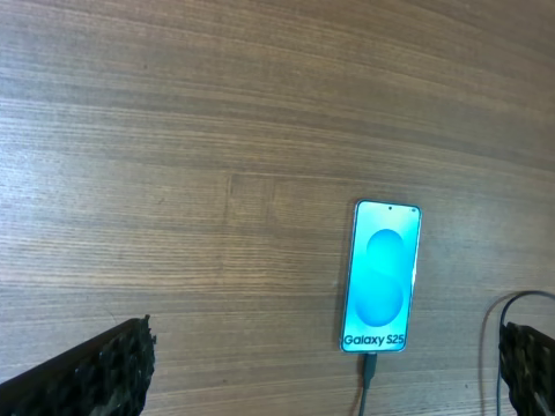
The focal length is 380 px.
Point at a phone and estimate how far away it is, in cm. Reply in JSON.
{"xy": [386, 221], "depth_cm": 36.3}
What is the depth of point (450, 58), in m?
0.390
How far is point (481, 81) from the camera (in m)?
0.406
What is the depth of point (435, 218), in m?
0.392
